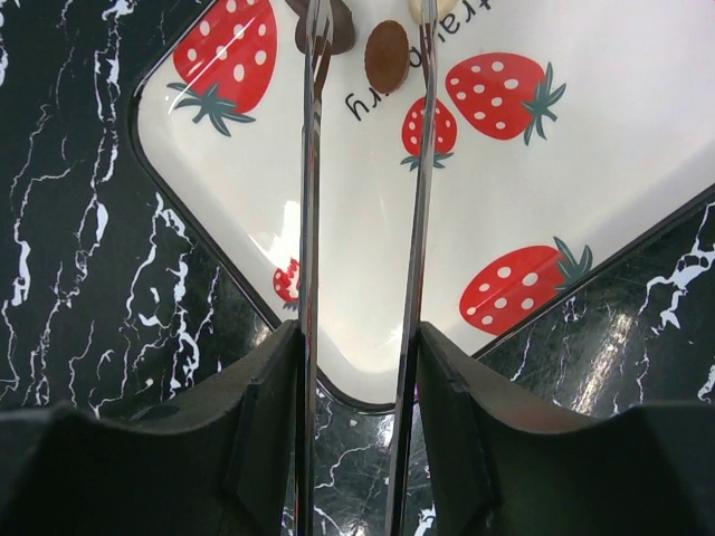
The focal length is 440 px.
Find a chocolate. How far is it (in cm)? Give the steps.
Location: (388, 44)
Endpoints: (364, 58), (408, 55)
Span in the image = √((408 - 364)² + (58 - 55)²) = 44 px
Real span ≈ 2.5 cm
Distance = focal length · real span / span in the image = 440 · 2.5 / 44 = 25.0 cm
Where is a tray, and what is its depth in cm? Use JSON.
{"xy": [577, 114], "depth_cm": 24.1}
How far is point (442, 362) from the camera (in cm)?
10.2
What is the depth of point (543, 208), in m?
0.25
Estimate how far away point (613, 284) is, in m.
0.26
